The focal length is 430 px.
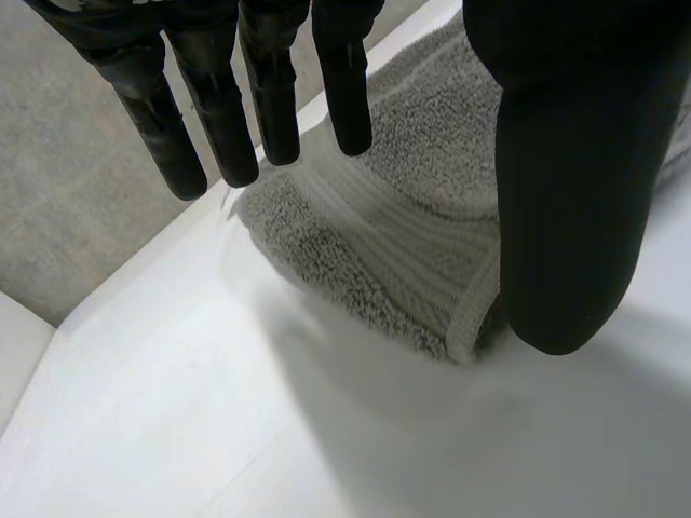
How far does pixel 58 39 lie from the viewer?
1.738 feet

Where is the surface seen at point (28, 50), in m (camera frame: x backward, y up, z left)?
(-0.520, 0.263, 0.393)

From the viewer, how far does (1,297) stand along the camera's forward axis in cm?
56.9

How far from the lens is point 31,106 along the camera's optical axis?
534mm

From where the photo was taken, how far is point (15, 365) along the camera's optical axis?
1.774 ft

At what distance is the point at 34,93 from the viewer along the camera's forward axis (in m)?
0.532

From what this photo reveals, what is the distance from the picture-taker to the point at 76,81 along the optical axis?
0.546m

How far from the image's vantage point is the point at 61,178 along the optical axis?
1.849 feet

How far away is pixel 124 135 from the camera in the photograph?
0.581 metres

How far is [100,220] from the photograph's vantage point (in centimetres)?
59.4

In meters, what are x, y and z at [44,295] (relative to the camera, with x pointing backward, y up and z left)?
(-0.588, -0.046, 0.422)

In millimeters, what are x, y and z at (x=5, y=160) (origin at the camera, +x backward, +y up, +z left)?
(-536, 131, 435)
